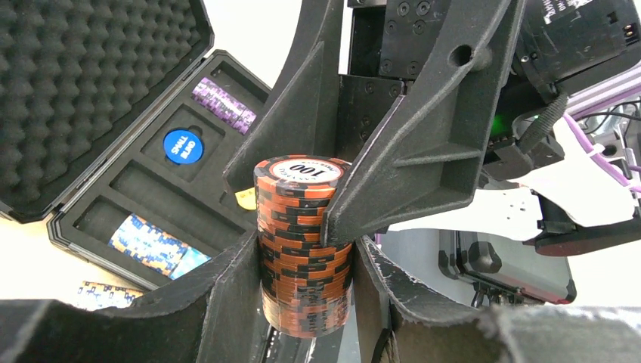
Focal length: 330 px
To grasp the blue disc near (183, 144), the gripper must open about 47 millimetres.
Between the blue disc near (183, 144) and the case near (484, 259), the one that comes first in depth is the blue disc.
The distance of the case near (484, 259) from the blue disc near (183, 144) is about 544 millimetres.
